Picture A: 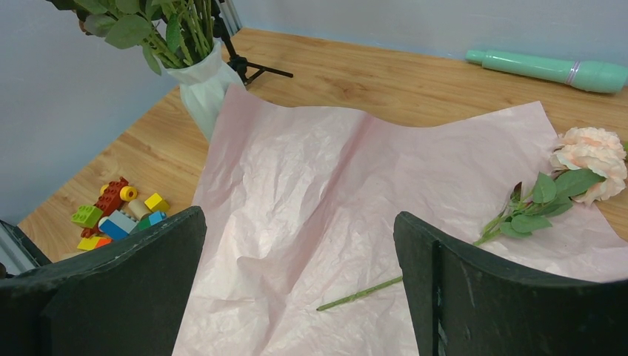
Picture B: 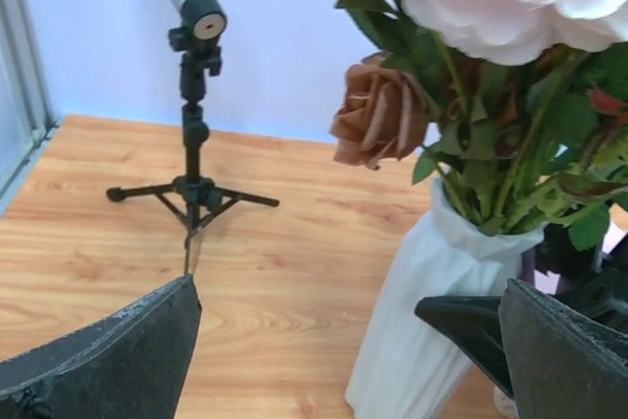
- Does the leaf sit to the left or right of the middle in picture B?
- Right.
